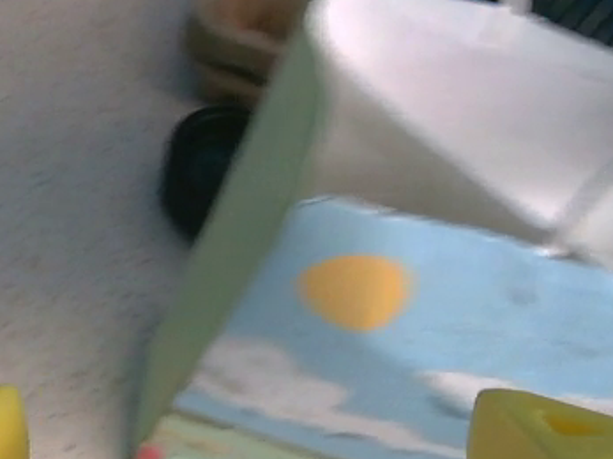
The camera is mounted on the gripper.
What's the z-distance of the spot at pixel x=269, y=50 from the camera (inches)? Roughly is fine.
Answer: 18 in, roughly.
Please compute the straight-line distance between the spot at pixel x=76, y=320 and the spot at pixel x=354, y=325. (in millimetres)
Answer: Around 255 mm, point to point.
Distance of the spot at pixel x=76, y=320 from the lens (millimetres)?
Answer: Close to 404 mm.
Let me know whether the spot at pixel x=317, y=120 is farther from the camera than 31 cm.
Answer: nope
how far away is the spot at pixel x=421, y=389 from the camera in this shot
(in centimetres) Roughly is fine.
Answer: Around 22 cm.
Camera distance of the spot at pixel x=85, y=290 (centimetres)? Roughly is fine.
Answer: Estimated at 42 cm.
